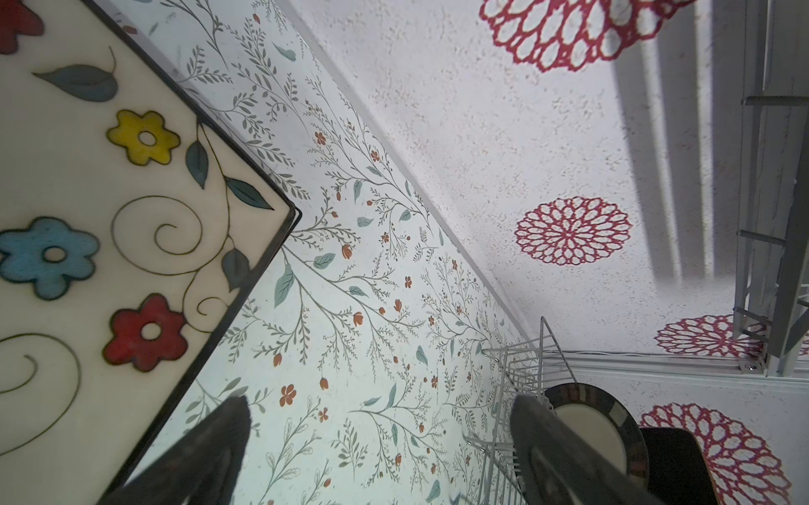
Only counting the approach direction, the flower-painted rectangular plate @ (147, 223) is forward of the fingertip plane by 10 centimeters.
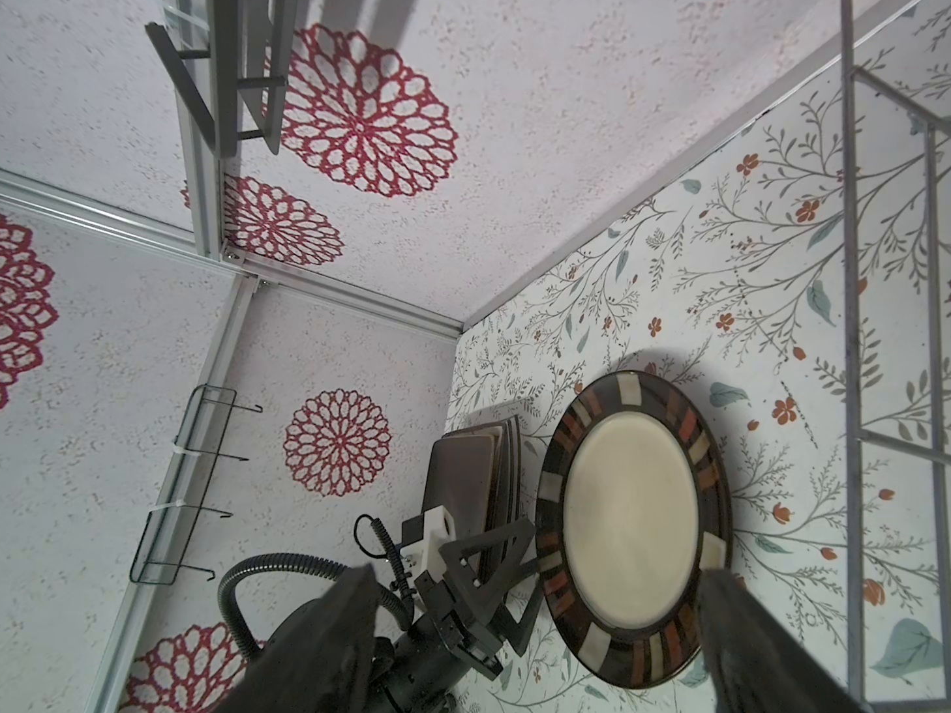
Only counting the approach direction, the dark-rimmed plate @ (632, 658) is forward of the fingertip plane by 13 centimeters.
